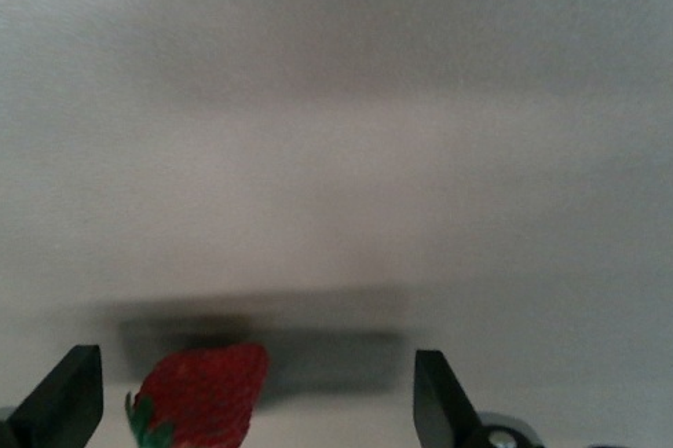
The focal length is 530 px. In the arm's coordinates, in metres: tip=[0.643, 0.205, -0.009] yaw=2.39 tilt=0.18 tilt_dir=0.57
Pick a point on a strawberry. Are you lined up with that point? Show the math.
Strawberry: at (189, 414)
Going straight down, the gripper lands at: (262, 359)
Offset right in the image: about -0.015 m
Offset up in the image: about 0.008 m, ignoring height (the point only appears below the landing spot because of the viewpoint)
Image right, in the arm's axes = (cos(yaw), sin(yaw)) = (cos(2.39), sin(2.39)) = (-0.731, 0.683)
Image up, in the arm's axes = (-sin(yaw), cos(yaw)) = (-0.683, -0.731)
Move = offset right * image right + offset up * image up = -0.015 * (-0.731, 0.683) + 0.008 * (-0.683, -0.731) = (0.006, -0.016) m
Goal = tip + move = (0.643, 0.205) + (0.006, -0.016) = (0.649, 0.189) m
Distance to move = sqrt(0.006^2 + (-0.016)^2) = 0.017 m
Lined up (within 0.02 m)? 0.017 < 0.02, so yes
